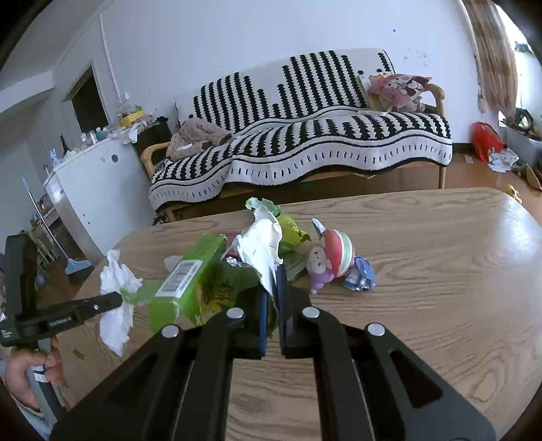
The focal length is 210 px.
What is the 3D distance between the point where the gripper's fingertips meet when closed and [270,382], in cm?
13.9

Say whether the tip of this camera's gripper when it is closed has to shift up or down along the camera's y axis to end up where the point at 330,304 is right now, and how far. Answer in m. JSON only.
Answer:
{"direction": "down", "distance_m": 0.064}

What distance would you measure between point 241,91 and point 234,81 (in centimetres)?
10.6

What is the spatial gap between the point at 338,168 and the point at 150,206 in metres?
1.552

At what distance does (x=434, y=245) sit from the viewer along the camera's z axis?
246 millimetres

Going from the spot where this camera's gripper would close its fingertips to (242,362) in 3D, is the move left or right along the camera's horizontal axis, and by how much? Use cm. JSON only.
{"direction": "left", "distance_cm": 3.5}

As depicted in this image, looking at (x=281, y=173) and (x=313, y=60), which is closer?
(x=281, y=173)

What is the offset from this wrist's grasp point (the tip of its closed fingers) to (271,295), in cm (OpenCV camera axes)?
(-0.2, -0.3, -3.6)

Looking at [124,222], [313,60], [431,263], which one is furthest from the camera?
[124,222]

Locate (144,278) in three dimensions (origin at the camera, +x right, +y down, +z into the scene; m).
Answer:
(-0.275, 0.120, 0.376)

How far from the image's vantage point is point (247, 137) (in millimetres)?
1057

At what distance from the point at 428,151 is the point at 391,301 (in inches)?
34.00

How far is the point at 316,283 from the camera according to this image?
245 mm

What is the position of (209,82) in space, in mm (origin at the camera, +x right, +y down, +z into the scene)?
(-489, -1081, 1295)

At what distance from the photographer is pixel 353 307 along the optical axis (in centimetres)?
22.2

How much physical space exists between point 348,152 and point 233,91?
947 millimetres

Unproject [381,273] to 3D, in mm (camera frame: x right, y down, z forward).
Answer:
(147, 68, 247)

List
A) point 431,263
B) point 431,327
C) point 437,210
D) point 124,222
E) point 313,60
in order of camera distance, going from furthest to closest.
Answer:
point 124,222 → point 313,60 → point 437,210 → point 431,263 → point 431,327

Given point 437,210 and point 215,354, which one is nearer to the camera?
point 215,354

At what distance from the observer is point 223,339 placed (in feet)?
0.203

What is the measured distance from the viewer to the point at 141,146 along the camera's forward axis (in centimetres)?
134.6

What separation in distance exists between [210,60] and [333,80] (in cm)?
93.2

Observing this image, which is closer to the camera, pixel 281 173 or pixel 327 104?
pixel 281 173

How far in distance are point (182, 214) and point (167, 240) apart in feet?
2.605

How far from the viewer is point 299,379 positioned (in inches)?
6.64

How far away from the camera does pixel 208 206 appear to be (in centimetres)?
105.9

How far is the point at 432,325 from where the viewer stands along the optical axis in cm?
16.1
